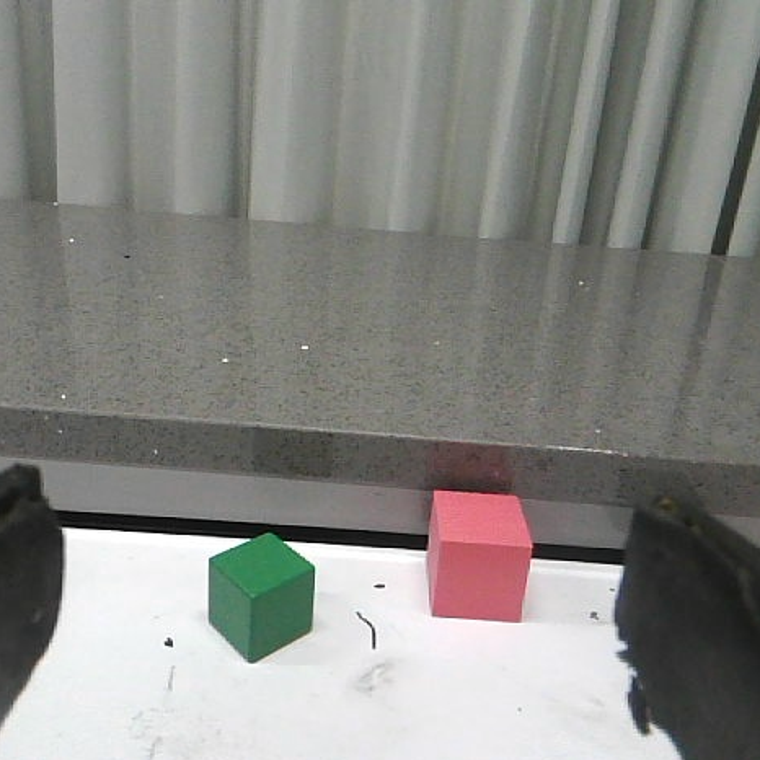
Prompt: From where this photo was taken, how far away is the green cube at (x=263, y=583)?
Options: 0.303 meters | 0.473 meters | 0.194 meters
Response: 0.473 meters

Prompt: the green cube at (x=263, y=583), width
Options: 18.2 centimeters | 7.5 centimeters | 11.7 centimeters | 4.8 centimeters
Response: 7.5 centimeters

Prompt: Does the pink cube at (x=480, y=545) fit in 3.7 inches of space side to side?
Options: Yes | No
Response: Yes

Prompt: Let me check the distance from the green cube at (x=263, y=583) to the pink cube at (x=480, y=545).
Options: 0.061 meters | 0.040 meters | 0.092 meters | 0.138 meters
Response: 0.138 meters

